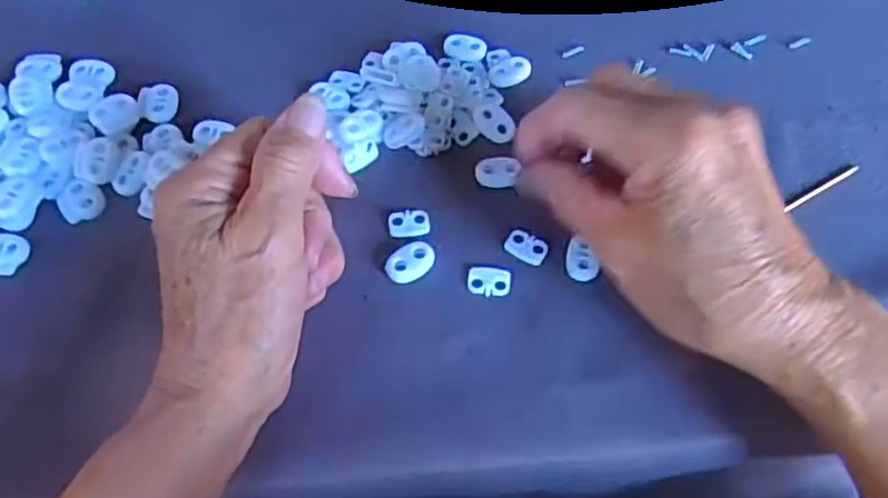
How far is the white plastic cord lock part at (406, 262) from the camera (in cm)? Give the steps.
Opposite edges: (388, 278), (432, 247)
True size: about 2.4 cm
Size in pixels = sqrt((432 - 388)^2 + (278 - 247)^2) = 54 px
Focal length: about 720 px
Depth = focal length * true size / size in pixels = 720 * 2.4 / 54 = 32.0 cm
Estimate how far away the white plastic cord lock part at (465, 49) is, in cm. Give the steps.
Opposite edges: (443, 44), (487, 51)
True size: about 2.3 cm
Size in pixels = sqrt((487 - 443)^2 + (51 - 44)^2) = 45 px
Depth = focal length * true size / size in pixels = 720 * 2.3 / 45 = 36.8 cm
